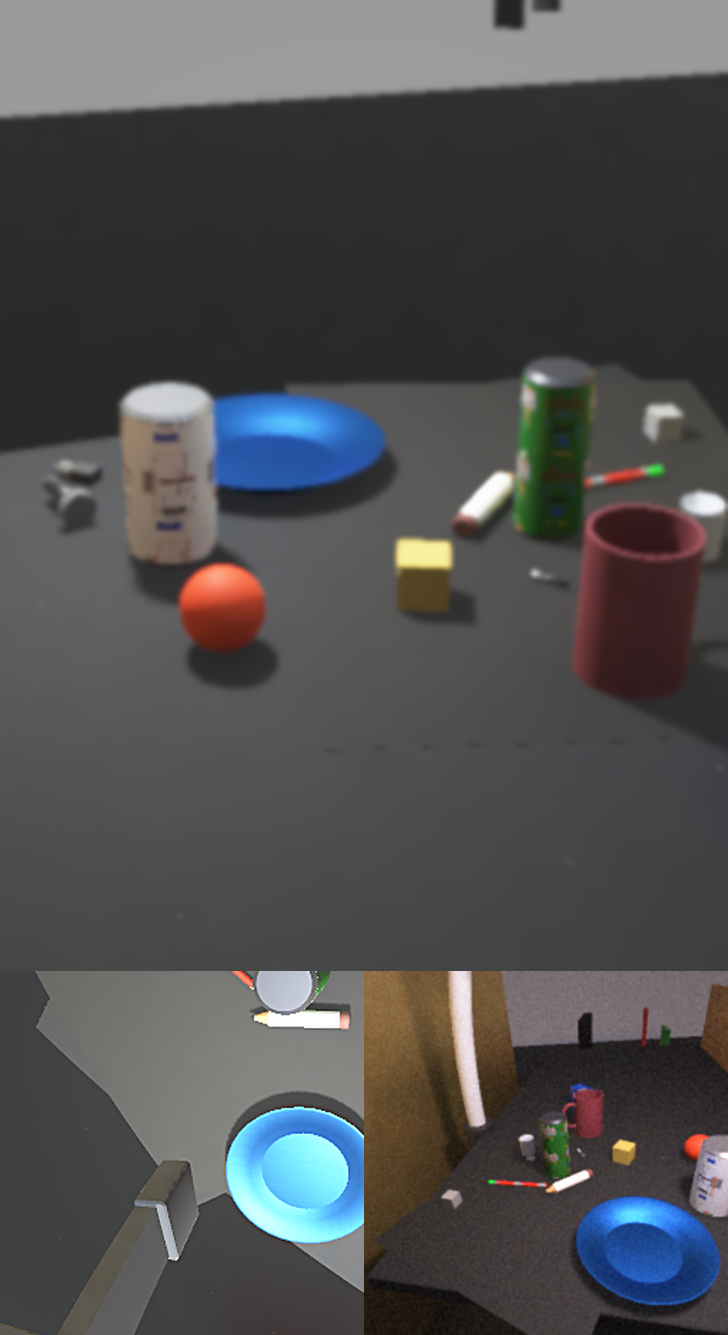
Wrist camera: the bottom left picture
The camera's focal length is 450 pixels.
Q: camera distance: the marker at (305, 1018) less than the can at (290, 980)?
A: no
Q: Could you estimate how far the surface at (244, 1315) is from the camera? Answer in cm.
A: About 161.2 centimeters from the camera.
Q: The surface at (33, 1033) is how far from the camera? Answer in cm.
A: That's 137.3 centimeters.
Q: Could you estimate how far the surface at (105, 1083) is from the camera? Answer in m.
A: Roughly 0.601 meters from the viewpoint.
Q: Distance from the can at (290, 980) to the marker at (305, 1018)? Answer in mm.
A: Just about 127 millimeters.
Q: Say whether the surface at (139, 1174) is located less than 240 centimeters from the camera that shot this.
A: yes
